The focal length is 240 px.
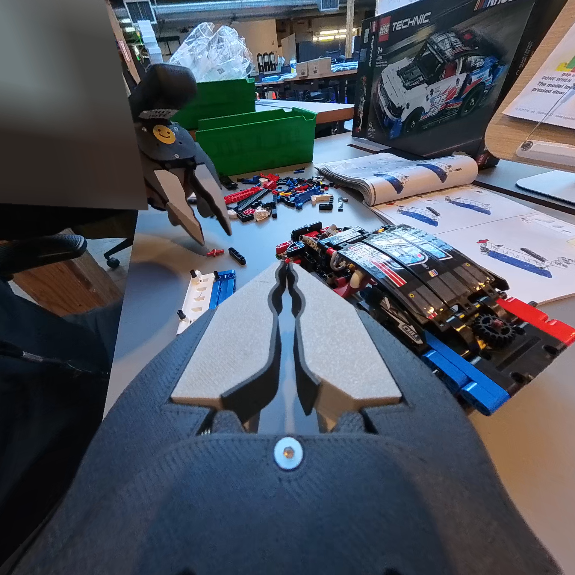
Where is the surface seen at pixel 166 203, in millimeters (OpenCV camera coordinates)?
(-147, -102, 294)

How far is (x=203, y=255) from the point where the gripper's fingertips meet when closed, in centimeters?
22.3

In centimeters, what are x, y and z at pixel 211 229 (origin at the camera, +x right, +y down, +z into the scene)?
(-12.5, -9.6, 39.6)

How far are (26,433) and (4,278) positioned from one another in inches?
12.75

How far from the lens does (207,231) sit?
1.287ft

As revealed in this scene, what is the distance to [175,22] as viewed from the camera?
196.30 inches

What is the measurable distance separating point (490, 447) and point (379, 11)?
138.15 inches

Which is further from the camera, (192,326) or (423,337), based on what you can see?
(423,337)

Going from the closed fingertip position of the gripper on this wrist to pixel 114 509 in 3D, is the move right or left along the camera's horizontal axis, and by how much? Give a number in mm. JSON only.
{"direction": "left", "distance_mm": 30}

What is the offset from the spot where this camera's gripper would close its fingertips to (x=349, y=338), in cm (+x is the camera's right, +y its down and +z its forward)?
(2.2, 3.2, -6.9)

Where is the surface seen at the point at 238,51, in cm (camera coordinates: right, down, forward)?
(-13.9, -66.6, 68.0)

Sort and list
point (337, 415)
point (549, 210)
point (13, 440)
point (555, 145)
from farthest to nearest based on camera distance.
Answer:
point (549, 210) → point (555, 145) → point (13, 440) → point (337, 415)

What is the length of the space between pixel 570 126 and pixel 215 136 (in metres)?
0.576

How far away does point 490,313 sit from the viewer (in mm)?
156

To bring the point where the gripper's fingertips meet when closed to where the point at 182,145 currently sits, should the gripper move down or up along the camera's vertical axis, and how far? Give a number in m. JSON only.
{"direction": "up", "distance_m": 0.171}

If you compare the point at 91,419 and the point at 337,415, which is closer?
the point at 337,415

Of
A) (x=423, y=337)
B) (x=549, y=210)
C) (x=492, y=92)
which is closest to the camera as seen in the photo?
(x=423, y=337)

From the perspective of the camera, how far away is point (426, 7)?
1.547ft

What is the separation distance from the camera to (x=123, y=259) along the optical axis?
1.669 meters

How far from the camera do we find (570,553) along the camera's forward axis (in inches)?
4.41

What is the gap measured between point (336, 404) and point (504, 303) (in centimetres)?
17.1

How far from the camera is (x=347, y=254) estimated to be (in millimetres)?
190

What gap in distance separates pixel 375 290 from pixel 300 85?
3846mm

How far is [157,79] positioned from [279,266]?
9.87 inches

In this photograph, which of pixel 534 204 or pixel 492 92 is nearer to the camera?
pixel 534 204

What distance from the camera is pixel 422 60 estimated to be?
512 millimetres

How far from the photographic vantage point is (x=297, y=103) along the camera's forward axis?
106.2 cm
